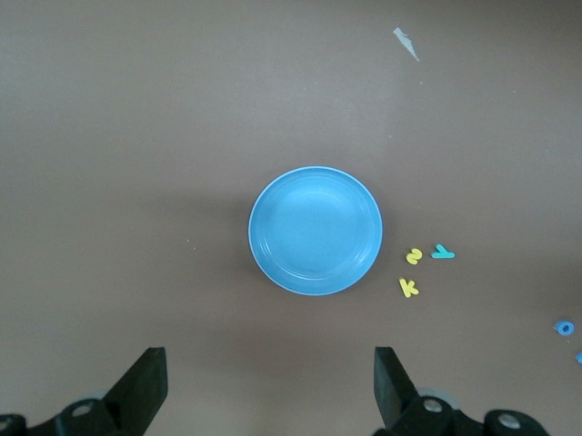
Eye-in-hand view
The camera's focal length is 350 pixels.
depth separation pixel (75, 105) to pixel (61, 389): 9.5 cm
sensor-to-pixel (455, 286) distance: 56.5 cm
pixel (376, 293) distance from lens: 56.8 cm
pixel (432, 220) range from camera: 54.3 cm
pixel (156, 334) depth from viewpoint: 58.4 cm
